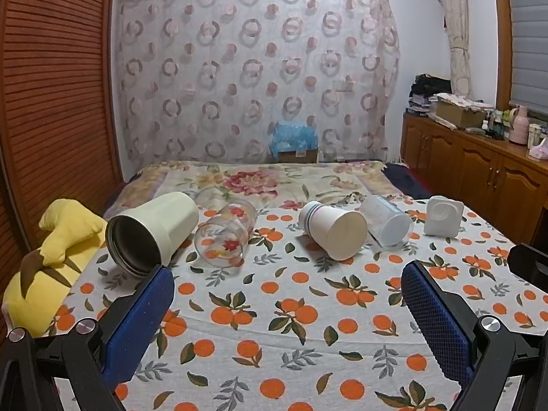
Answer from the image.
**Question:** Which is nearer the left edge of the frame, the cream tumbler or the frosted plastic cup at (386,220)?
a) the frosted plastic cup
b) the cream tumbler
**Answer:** b

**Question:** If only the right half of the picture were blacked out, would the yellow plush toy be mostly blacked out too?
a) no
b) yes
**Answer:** a

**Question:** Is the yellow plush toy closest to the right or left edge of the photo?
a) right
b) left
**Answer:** b

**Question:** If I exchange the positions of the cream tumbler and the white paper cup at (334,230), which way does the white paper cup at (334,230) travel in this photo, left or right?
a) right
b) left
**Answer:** b

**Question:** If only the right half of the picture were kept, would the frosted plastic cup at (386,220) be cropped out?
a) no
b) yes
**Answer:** a

